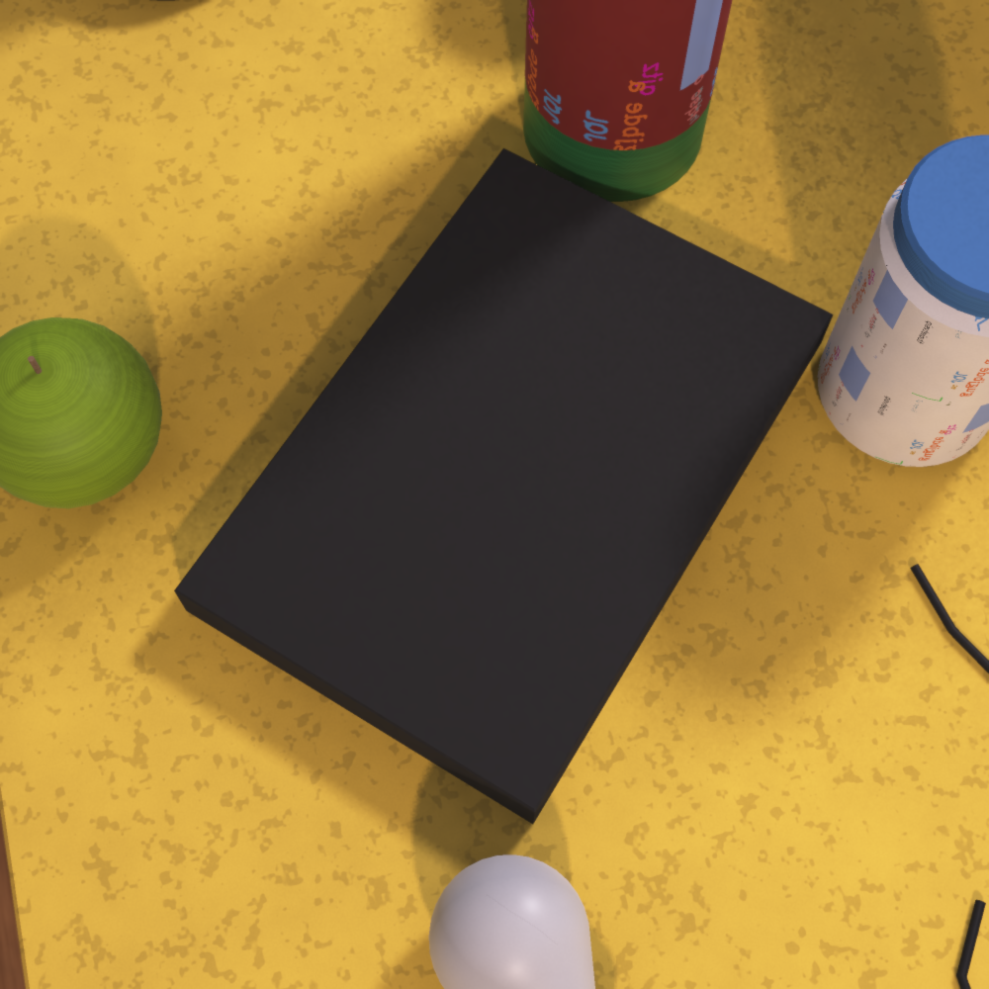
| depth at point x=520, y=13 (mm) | 734 |
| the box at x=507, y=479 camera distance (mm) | 601 |
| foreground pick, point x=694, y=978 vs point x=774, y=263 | point x=694, y=978 |
